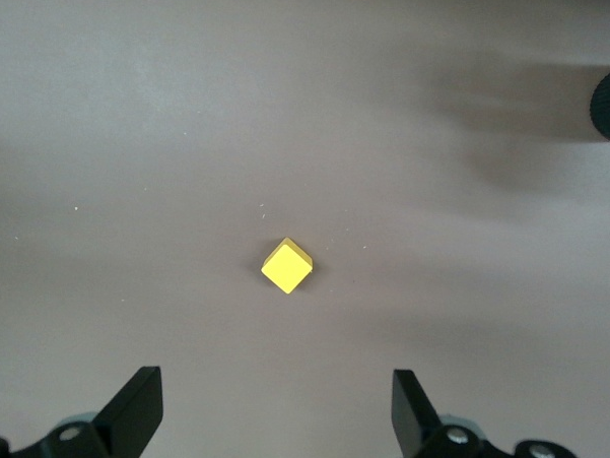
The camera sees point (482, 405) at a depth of 59.1 cm.
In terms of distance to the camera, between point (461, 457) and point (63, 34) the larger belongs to point (63, 34).
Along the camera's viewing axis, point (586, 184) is 53.3 cm out.
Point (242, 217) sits 55.3 cm from the camera.
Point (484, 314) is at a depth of 56.7 cm.
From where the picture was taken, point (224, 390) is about 59.8 cm away.
